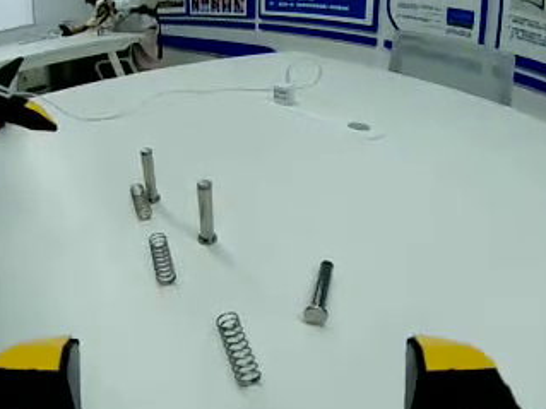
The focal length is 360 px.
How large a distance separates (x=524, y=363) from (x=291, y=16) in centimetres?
291.2

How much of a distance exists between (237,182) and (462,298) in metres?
0.268

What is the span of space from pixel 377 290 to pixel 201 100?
21.77 inches

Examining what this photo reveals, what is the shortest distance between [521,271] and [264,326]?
9.74 inches

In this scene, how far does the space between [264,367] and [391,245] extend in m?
0.169

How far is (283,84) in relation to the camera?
65.4 centimetres

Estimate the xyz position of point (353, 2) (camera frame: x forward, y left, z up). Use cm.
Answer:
(218.8, -58.6, 138.3)

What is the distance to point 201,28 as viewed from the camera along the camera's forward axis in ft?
11.400

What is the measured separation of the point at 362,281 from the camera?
27.9 cm

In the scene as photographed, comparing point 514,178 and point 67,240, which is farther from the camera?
point 514,178

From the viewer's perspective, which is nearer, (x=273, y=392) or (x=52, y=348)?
(x=52, y=348)

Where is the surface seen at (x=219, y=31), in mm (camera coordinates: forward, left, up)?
(3294, 513, 1724)

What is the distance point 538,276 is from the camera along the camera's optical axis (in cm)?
27.4

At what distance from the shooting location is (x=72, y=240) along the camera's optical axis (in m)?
0.299

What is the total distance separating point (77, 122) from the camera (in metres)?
0.579

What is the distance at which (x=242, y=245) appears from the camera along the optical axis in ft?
1.026

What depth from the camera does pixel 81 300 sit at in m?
0.239

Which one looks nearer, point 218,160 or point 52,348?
point 52,348

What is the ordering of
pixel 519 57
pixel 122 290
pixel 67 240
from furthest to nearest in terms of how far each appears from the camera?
pixel 519 57 > pixel 67 240 > pixel 122 290

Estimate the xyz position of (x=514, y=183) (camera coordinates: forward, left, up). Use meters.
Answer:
(0.436, -0.348, 0.022)

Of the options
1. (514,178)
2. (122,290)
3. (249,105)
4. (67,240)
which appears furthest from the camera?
(249,105)

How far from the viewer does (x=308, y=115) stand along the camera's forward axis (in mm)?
630

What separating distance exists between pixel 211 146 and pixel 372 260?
0.289m
